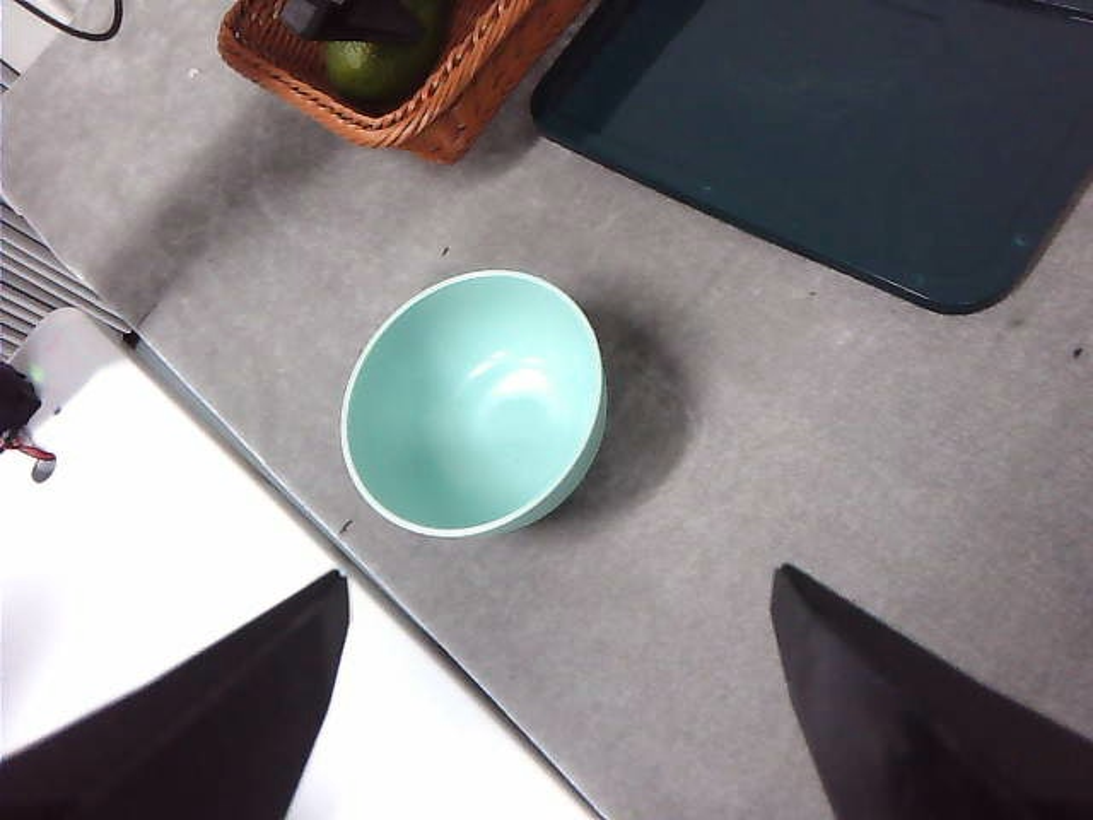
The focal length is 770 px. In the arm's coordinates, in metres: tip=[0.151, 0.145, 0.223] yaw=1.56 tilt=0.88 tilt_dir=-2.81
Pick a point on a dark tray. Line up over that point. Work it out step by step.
Dark tray: at (820, 120)
Where the gripper would land: (759, 699)
Error right in the image ≈ 0.058 m
Error up in the image ≈ 0.259 m
Image right, in the arm's axes = (cos(yaw), sin(yaw)) = (cos(1.56), sin(1.56)) = (0.011, 1.000)
Image up, in the arm's axes = (-sin(yaw), cos(yaw)) = (-1.000, 0.011)
Move = error right · image right + error up · image up = 0.058 · (0.011, 1.000) + 0.259 · (-1.000, 0.011) = (-0.258, 0.061) m
Target = tip + move = (0.151, 0.145) + (-0.258, 0.061) = (-0.107, 0.206) m
Length of the move = √((-0.258)² + 0.061²) = 0.265 m
Lined up already (within 0.02 m)? 0.265 ≥ 0.02, so no
